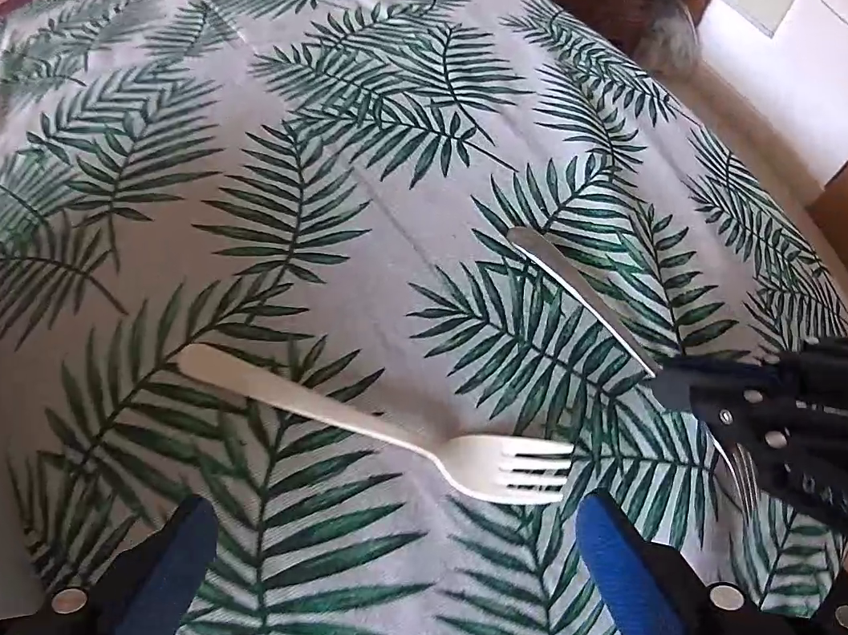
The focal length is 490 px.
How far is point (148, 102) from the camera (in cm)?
24.6
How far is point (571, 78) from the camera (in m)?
0.296
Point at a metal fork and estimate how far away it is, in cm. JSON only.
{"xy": [525, 239], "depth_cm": 22.6}
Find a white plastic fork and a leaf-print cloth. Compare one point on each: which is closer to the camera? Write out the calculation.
White plastic fork: pixel (507, 471), depth ≈ 17.8 cm
Leaf-print cloth: pixel (279, 141), depth ≈ 23.8 cm
Depths: 17.8 < 23.8
Closer to the camera: white plastic fork
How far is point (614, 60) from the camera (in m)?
0.328
